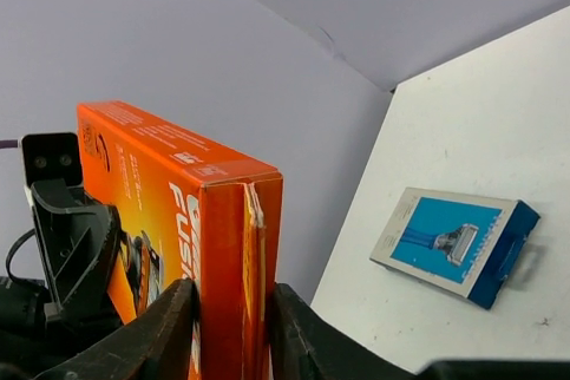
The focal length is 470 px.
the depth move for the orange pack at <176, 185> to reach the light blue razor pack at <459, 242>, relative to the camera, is farther
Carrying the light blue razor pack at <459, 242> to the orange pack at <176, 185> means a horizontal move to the left in the frame.
